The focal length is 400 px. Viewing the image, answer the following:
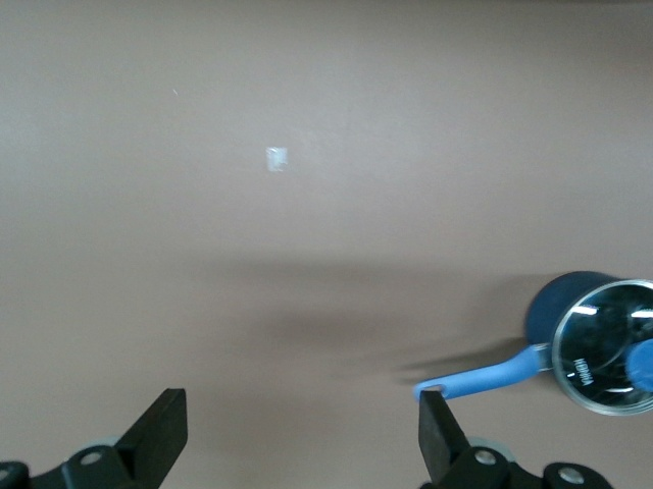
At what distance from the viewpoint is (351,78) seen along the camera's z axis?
1.683ft

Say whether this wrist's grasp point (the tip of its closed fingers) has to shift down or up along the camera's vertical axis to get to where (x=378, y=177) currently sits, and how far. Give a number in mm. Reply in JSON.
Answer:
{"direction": "up", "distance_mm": 158}

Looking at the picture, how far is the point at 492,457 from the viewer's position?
0.333ft

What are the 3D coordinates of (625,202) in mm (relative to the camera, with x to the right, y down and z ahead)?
(401, -63, 530)

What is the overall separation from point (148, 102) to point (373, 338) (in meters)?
0.444

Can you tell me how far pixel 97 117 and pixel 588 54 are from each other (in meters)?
0.648

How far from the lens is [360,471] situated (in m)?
0.589

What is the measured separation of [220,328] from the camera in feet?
1.842

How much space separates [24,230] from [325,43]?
0.486 meters

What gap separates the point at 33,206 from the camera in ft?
1.779

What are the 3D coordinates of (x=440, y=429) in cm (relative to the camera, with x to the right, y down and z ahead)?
(3.4, 5.5, 11.9)

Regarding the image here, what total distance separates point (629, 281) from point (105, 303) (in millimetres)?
677

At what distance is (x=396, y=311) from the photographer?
1.820 feet

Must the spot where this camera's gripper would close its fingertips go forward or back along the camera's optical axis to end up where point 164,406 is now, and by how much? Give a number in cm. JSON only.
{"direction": "back", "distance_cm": 3.1}

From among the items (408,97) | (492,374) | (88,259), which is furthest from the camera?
(88,259)

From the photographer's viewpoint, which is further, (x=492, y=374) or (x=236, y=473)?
(x=236, y=473)

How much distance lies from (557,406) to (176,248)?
23.33 inches

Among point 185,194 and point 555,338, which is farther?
point 185,194

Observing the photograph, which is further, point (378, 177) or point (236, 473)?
point (236, 473)

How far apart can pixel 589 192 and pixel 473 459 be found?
0.544 meters

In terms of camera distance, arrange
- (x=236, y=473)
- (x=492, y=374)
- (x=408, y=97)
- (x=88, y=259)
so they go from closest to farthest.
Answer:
(x=492, y=374) < (x=408, y=97) < (x=88, y=259) < (x=236, y=473)

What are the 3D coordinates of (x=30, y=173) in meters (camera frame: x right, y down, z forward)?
(-0.410, -0.103, 0.536)

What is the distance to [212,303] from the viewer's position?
556 mm

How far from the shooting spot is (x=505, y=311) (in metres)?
0.552

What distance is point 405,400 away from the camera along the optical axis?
57.2 centimetres

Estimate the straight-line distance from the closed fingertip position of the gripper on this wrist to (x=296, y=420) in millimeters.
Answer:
458

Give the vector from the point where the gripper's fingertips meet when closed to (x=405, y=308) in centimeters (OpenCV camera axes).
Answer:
(11.7, 2.1, 39.0)
